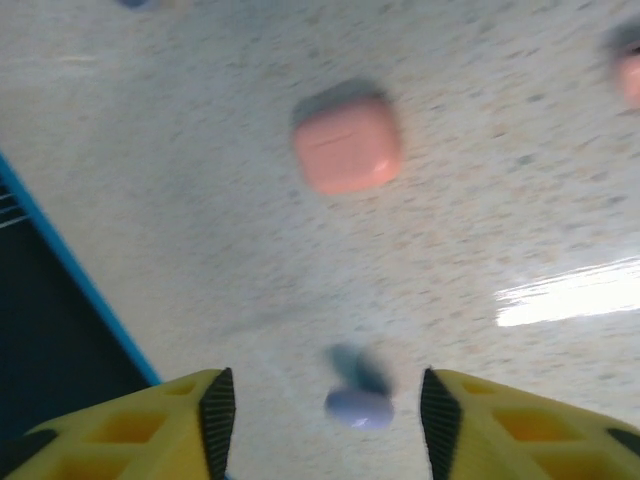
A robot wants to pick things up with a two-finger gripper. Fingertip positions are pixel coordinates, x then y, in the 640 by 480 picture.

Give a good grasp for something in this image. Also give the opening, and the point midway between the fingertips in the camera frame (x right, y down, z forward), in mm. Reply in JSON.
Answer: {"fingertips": [[329, 372], [412, 416]], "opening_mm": 68, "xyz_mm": [35, 109, 287]}

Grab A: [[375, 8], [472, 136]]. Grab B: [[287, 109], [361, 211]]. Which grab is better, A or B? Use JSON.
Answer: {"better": "B", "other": "misses"}

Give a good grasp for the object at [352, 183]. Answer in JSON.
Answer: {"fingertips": [[332, 83], [371, 202]]}

